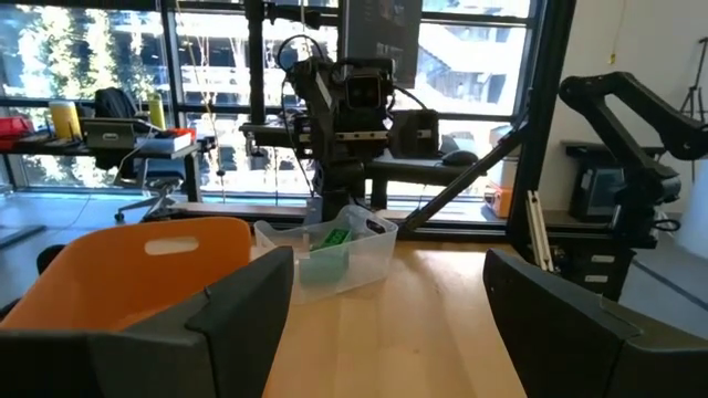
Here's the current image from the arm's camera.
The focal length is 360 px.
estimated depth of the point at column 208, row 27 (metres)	2.98
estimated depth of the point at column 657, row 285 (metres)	2.47
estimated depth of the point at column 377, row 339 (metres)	0.44
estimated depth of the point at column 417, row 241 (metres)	0.72
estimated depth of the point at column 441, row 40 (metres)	3.20
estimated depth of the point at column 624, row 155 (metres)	0.69
